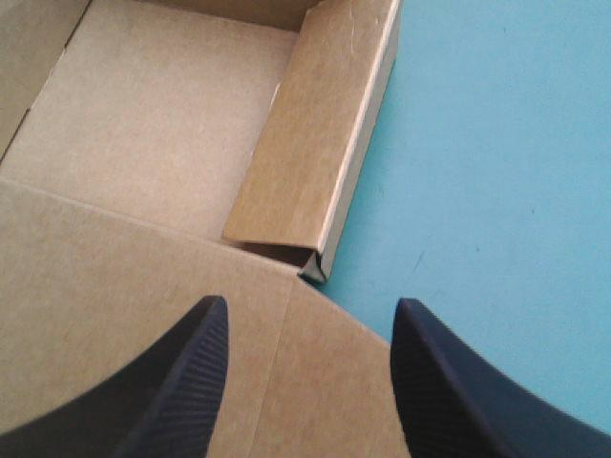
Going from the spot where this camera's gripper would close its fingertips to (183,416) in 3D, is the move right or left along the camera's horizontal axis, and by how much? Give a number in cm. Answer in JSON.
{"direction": "left", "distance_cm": 2.3}

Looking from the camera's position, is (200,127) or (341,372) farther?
(200,127)

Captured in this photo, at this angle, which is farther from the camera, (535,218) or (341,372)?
(535,218)

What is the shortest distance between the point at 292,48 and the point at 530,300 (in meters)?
0.24

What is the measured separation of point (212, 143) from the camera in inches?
13.22

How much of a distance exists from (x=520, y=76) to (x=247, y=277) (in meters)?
0.26

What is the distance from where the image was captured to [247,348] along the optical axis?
0.21 metres

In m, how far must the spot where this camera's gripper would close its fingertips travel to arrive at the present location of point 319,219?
0.10

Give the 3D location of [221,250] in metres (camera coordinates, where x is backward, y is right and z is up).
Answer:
(-0.221, -0.039, -0.020)

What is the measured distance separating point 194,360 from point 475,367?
0.172ft

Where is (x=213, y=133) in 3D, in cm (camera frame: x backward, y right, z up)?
(-33.8, -6.5, 5.3)

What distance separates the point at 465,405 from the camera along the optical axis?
74 millimetres

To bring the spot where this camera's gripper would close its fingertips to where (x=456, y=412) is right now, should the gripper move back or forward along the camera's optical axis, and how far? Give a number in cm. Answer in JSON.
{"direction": "back", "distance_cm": 4.6}

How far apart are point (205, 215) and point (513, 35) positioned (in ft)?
0.88

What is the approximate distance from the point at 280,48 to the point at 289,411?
258 mm

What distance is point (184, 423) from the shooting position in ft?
0.28

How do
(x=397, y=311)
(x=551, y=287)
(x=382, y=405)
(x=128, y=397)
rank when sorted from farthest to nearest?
(x=551, y=287), (x=382, y=405), (x=397, y=311), (x=128, y=397)

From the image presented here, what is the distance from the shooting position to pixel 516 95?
346 mm

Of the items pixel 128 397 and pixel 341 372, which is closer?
pixel 128 397

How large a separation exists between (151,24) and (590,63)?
0.33 metres

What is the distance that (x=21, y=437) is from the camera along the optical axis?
6.2 centimetres

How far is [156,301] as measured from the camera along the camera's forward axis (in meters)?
0.22

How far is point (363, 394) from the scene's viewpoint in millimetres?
200

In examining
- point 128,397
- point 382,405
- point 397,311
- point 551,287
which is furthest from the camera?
point 551,287

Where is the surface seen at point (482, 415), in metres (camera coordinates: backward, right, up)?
(-0.071, 0.027, -0.031)

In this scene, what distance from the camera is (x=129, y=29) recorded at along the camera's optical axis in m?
0.37

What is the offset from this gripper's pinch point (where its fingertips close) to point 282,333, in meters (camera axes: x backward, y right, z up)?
(-0.088, -0.011, -0.024)
